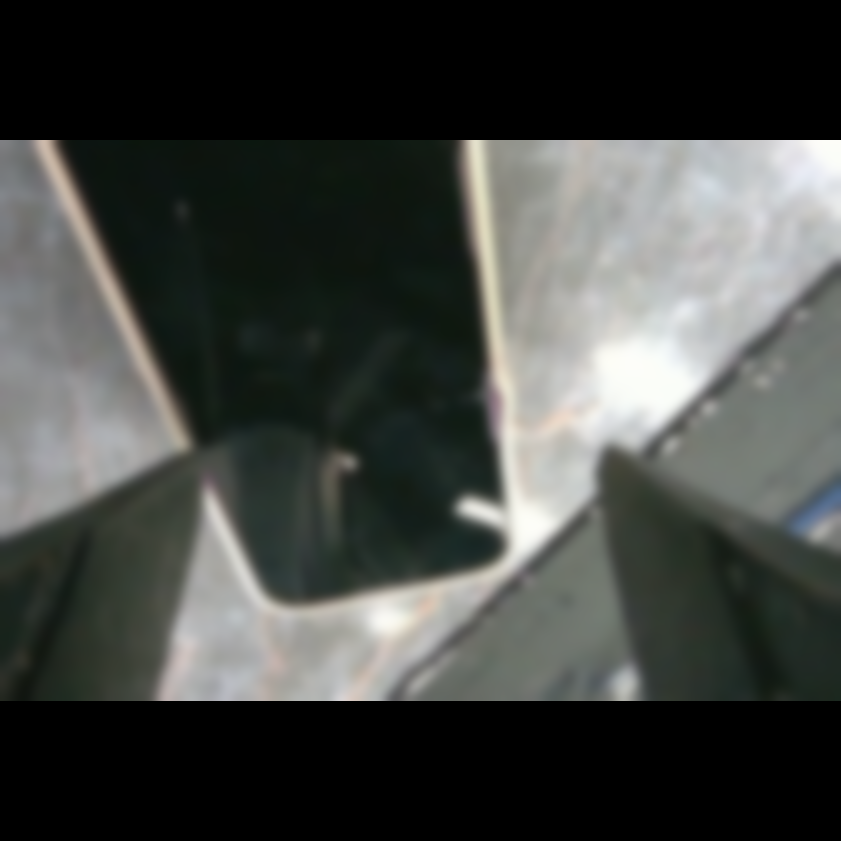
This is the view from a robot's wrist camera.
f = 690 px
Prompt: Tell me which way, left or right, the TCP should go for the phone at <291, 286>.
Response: left

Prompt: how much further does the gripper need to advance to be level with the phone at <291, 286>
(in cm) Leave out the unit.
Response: 2.0

